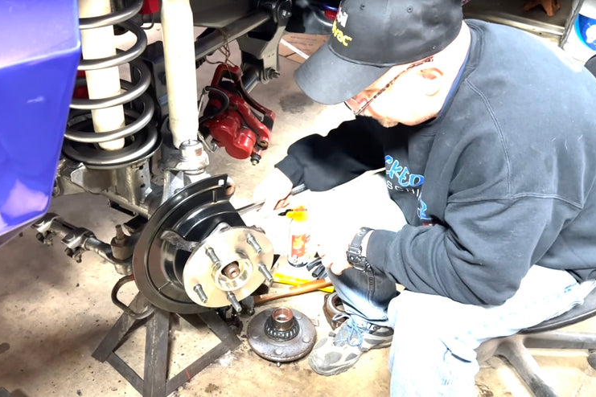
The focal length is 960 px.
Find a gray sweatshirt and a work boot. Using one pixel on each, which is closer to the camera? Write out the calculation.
Gray sweatshirt: at (491, 175), depth ≈ 176.6 cm
Work boot: at (347, 346), depth ≈ 233.4 cm
Depths: 176.6 < 233.4
Answer: gray sweatshirt
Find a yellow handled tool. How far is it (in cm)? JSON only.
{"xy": [296, 281], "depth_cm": 256.0}
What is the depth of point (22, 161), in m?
1.601
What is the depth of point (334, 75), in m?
1.810
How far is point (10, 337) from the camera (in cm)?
235.6
